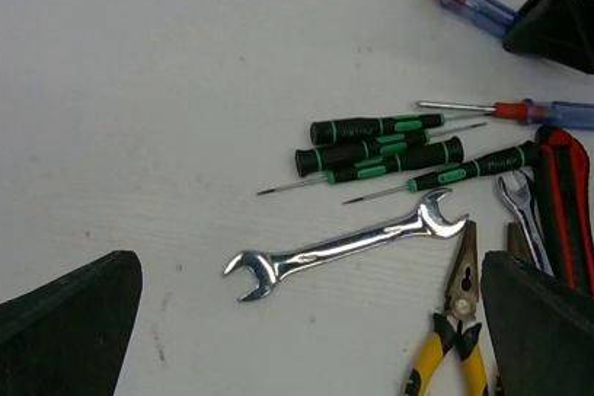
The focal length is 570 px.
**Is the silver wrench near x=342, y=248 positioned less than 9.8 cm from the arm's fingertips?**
no

